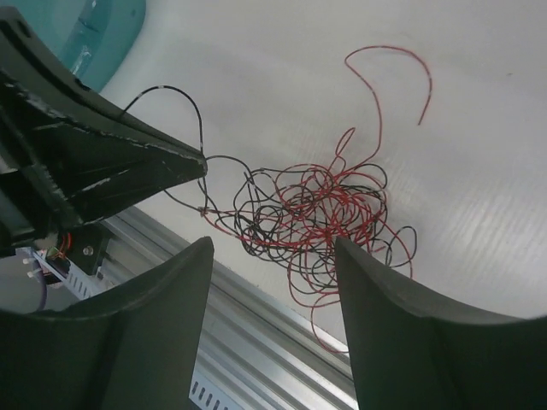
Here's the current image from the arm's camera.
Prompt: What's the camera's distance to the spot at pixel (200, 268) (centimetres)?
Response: The camera is 12.3 cm from the spot at pixel (200, 268).

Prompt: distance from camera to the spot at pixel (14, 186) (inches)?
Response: 6.0 in from the camera.

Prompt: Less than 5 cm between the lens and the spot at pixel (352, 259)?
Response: no

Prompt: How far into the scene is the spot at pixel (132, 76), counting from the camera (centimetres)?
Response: Somewhere near 41.0 cm.

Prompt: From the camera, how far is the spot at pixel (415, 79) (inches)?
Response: That's 11.0 in.

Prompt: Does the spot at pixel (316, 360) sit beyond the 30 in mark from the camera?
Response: no

